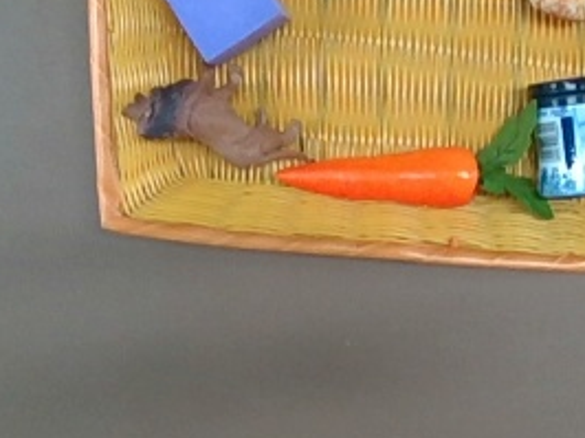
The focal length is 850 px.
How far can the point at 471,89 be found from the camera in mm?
599

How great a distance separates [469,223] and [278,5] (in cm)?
19.2

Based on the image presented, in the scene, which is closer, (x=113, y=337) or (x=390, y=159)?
(x=390, y=159)

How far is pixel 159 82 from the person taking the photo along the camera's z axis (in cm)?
62.1

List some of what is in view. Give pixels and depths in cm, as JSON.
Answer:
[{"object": "tray", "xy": [403, 247], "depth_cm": 56.3}]

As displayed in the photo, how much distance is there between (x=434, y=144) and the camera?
60.8 cm

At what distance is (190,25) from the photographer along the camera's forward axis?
56.2 centimetres

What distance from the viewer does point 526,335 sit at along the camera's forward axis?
0.61m

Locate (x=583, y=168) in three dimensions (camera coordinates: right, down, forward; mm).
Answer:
(193, -34, 546)

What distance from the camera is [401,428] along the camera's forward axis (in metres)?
0.64

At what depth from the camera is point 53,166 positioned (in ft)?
2.18

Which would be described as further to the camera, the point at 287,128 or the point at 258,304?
the point at 258,304

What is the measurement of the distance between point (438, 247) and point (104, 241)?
0.26 meters

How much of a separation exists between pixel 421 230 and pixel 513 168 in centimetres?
8.1

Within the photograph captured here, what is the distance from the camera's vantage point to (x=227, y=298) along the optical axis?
652 mm

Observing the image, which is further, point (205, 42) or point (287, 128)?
point (287, 128)

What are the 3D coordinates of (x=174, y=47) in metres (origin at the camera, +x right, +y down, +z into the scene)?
(-0.081, -0.121, 0.622)

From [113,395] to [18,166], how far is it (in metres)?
0.19
